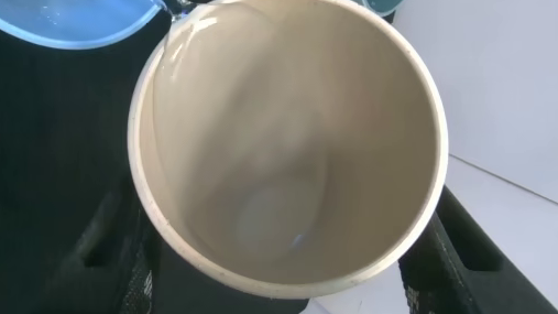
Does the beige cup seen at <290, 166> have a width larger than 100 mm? No
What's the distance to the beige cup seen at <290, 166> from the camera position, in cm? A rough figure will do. 13 cm
